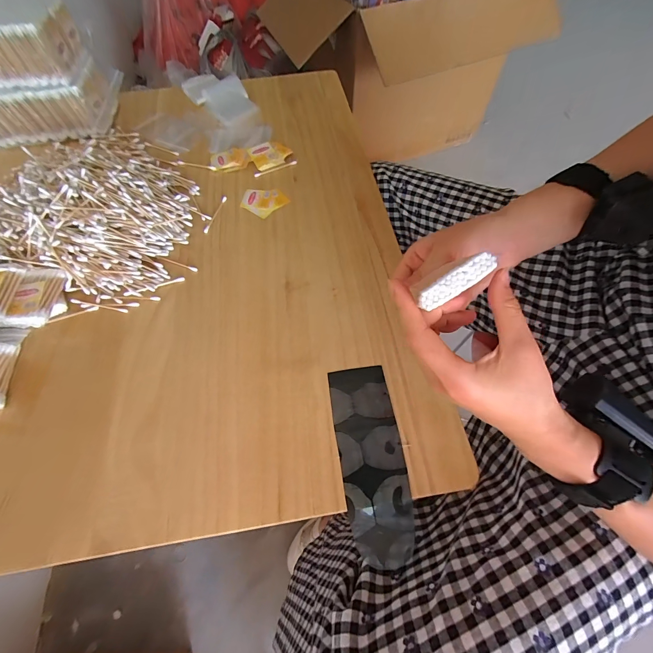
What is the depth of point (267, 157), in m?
0.51
